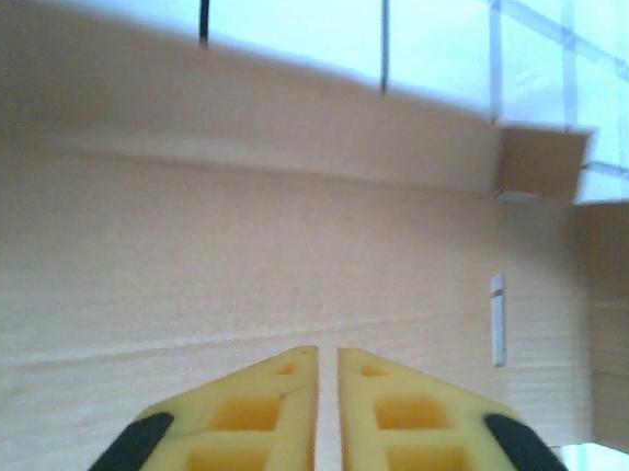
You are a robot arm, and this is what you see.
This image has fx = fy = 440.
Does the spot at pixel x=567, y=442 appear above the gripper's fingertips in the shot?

No.

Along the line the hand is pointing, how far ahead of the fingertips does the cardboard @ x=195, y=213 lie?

0.083 m more.

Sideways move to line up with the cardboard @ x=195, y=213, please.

Just about 0.051 m left.

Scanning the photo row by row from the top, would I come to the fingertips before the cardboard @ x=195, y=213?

No.

